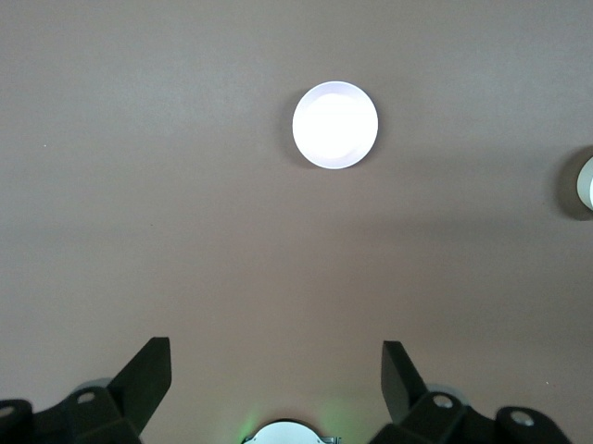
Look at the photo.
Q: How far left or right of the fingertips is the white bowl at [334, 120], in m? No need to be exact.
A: right by 0.06m
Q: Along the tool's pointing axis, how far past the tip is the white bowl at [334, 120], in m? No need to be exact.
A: 0.39m
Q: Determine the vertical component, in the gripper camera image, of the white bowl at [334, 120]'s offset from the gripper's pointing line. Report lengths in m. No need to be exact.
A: up by 0.19m
